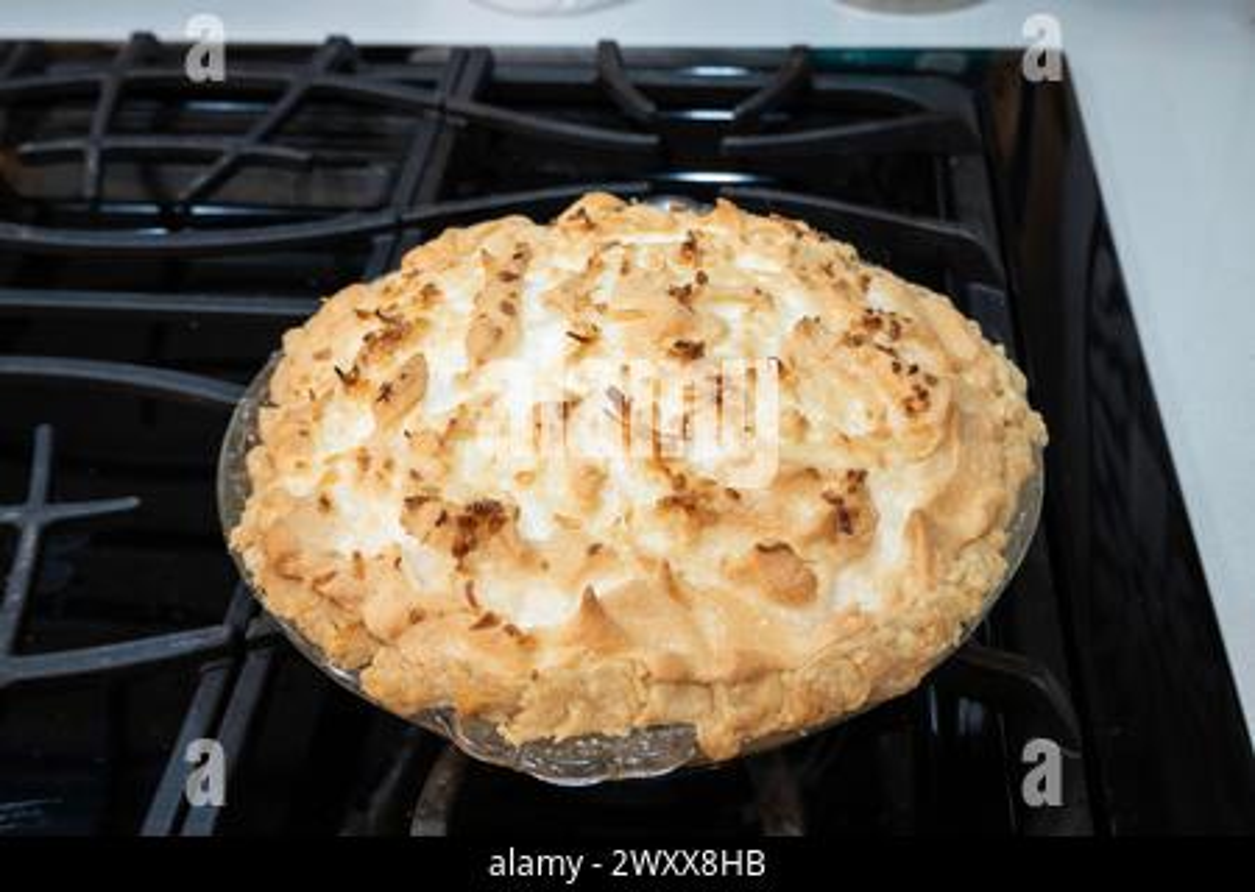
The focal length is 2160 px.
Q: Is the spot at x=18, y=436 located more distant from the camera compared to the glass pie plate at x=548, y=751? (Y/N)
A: Y.
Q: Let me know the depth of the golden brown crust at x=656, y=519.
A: Its depth is about 65.9 cm.
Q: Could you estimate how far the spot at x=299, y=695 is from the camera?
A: Looks like 71.7 cm.
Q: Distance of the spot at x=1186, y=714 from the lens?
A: I'd estimate 66.8 cm.
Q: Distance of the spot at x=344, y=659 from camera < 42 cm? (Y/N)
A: N.
